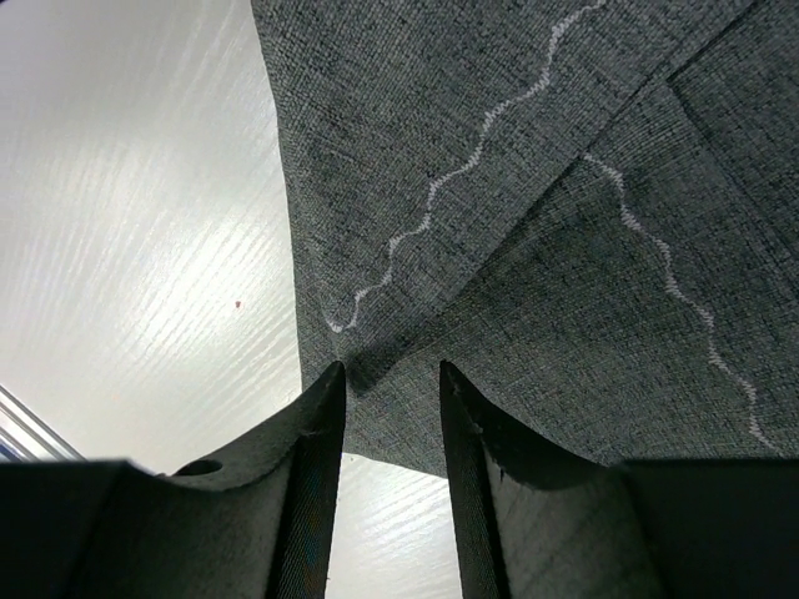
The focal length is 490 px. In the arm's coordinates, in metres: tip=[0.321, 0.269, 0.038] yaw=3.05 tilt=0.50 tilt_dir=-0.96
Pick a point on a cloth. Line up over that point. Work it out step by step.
Cloth: pixel (544, 199)
Going straight down, the gripper lands at: (405, 344)
Error right in the picture ~ 0.037 m
Error up in the picture ~ 0.051 m
Picture right, in the arm's axes = (cos(yaw), sin(yaw)) = (cos(3.05), sin(3.05)) = (-0.996, 0.091)
Picture up, in the arm's axes = (-sin(yaw), cos(yaw)) = (-0.091, -0.996)
Move = error right * picture right + error up * picture up = 0.037 * (-0.996, 0.091) + 0.051 * (-0.091, -0.996) = (-0.041, -0.047) m
New position = tip + move = (0.321, 0.269) + (-0.041, -0.047) = (0.280, 0.222) m
Distance to move = sqrt((-0.041)**2 + (-0.047)**2) = 0.062 m
Lined up before the move (within 0.02 m)? 0.062 >= 0.02, so no
